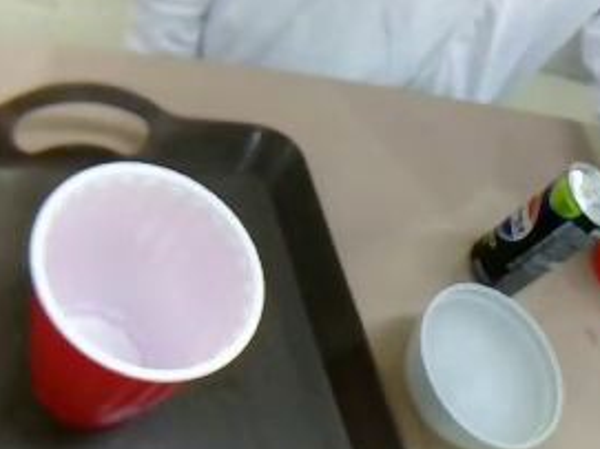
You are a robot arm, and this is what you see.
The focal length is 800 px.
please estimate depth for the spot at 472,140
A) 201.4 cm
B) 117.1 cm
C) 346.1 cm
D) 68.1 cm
D

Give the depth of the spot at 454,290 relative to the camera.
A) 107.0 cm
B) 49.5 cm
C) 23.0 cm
B

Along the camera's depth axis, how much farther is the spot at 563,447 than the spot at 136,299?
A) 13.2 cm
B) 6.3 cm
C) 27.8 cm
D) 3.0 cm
A

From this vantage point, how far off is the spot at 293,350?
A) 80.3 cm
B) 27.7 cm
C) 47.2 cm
C

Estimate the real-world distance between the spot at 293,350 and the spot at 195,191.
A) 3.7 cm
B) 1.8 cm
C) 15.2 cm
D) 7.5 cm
C

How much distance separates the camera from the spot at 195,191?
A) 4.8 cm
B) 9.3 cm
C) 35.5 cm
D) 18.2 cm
C

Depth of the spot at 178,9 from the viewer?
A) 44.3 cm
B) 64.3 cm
B

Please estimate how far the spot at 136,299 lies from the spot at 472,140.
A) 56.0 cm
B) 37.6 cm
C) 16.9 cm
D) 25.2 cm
B

